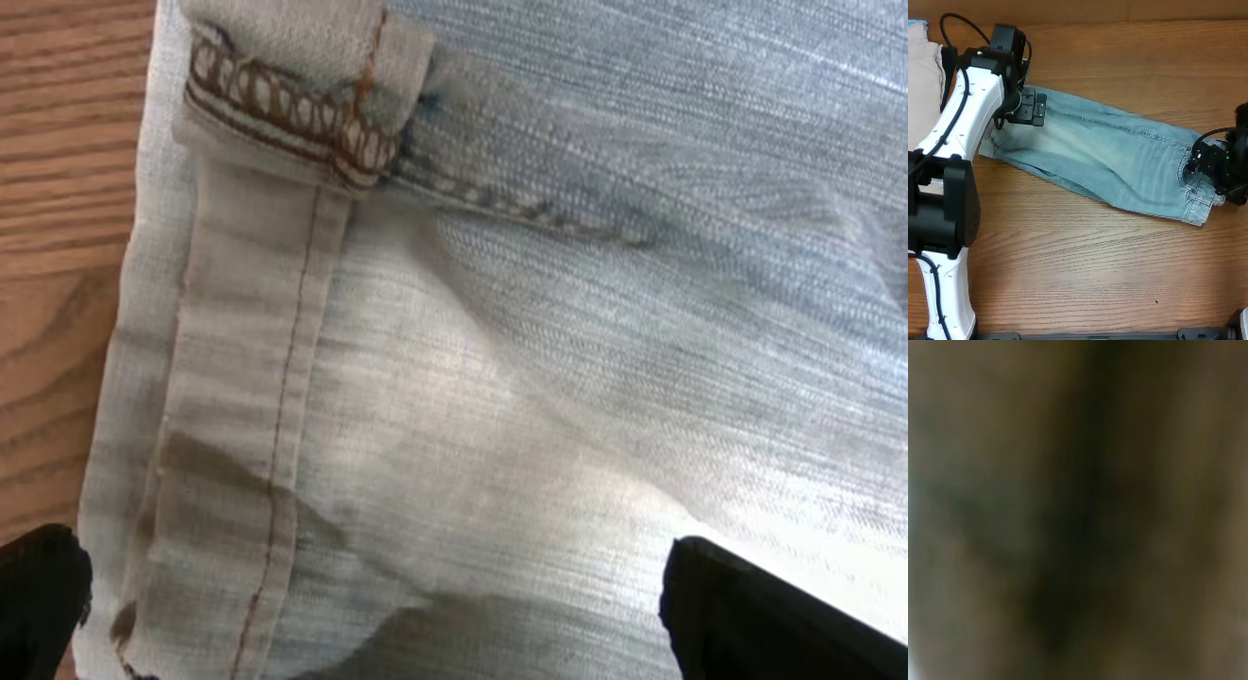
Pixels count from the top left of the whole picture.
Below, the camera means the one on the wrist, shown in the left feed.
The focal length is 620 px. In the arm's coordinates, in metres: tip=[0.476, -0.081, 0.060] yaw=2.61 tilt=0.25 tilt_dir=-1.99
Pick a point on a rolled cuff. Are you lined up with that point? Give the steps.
Rolled cuff: at (292, 105)
Where the gripper would land: (379, 423)
Offset right in the picture ~ -0.020 m
Offset up in the picture ~ 0.077 m
Picture right, in the arm's axes = (cos(yaw), sin(yaw)) = (cos(2.61), sin(2.61)) = (-0.862, 0.507)
Picture up, in the arm's axes = (-sin(yaw), cos(yaw)) = (-0.507, -0.862)
Move = offset right * picture right + offset up * picture up = -0.020 * (-0.862, 0.507) + 0.077 * (-0.507, -0.862) = (-0.022, -0.077) m
New position = tip + move = (0.476, -0.081) + (-0.022, -0.077) = (0.454, -0.158) m
Length of the move = sqrt((-0.022)**2 + (-0.077)**2) = 0.080 m
Lined up (within 0.02 m)? 0.080 >= 0.02, so no
